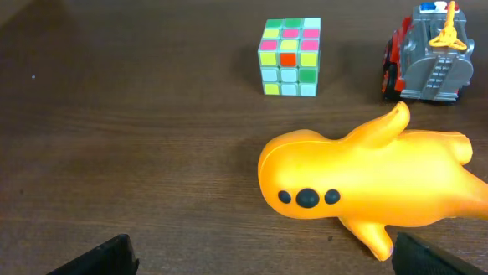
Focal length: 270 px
To push the colour cube @ <290, 57> away from the toy truck @ <429, 52>, should I put my hand on the right or left side of the colour cube @ <290, 57>, as seen from the camera?
Answer:
Right.
If a ripple spread out evenly in all directions from the camera, which object would it pass second, the colour cube @ <290, 57> or the yellow toy animal @ <375, 179>?
Answer:
The colour cube.
Which way should the gripper move sideways to bump into the yellow toy animal @ <375, 179>, right or left, from the camera's view?
Answer:
Right.
Suppose the colour cube @ <290, 57> is moved to where the toy truck @ <429, 52> now sits. Which way does it go in the image, right or left?
Answer:
Right.
If you read the image row by row starting at the bottom edge, which of the yellow toy animal @ <375, 179> or the colour cube @ <290, 57> comes up first?
Answer:
The yellow toy animal.
Plotting raw top-origin pixel (x, y) centers on a standard y-up chart, which point sits nearer the chart's top, the colour cube @ <290, 57> or the yellow toy animal @ <375, 179>?
Answer:
The yellow toy animal.
